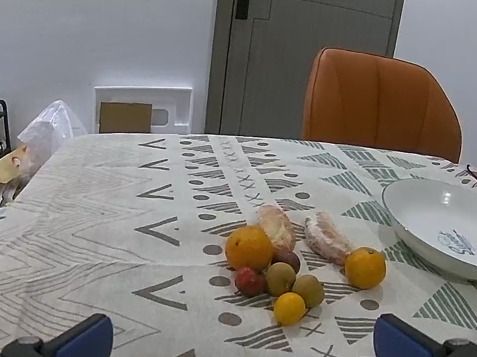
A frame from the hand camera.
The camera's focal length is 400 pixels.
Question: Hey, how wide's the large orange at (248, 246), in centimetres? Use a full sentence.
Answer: The real width of the large orange at (248, 246) is roughly 4.1 cm.

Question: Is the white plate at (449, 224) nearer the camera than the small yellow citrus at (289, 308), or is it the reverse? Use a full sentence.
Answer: From the camera's viewpoint, the closer of the white plate at (449, 224) and the small yellow citrus at (289, 308) is the small yellow citrus.

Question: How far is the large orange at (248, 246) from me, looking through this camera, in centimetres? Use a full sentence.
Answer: In this image, the depth of the large orange at (248, 246) is roughly 33.2 cm.

